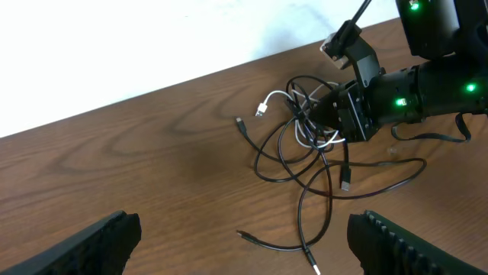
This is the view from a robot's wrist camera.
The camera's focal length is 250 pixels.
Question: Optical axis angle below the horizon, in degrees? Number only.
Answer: 59

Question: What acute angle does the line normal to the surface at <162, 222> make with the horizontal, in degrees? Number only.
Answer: 90

